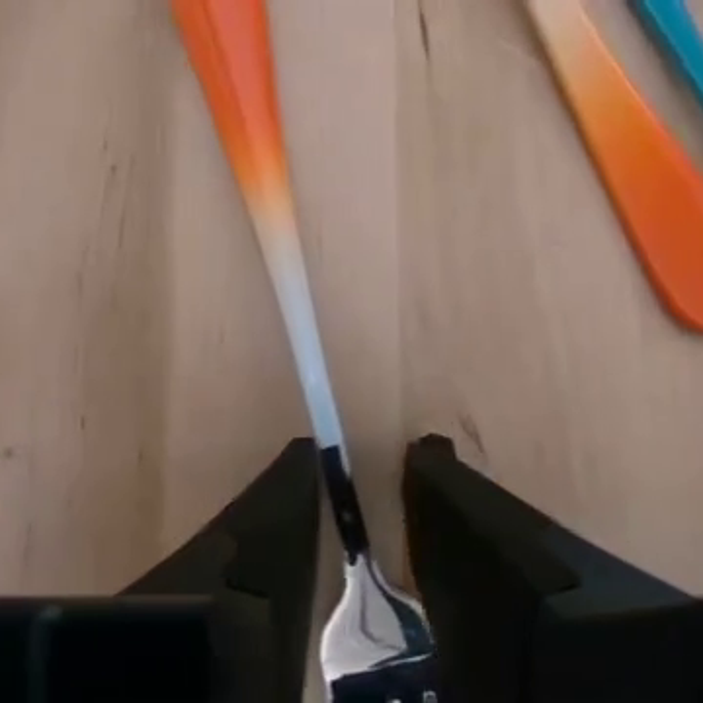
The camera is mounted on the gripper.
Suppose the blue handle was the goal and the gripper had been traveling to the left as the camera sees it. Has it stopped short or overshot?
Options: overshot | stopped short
overshot
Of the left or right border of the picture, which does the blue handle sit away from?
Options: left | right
left
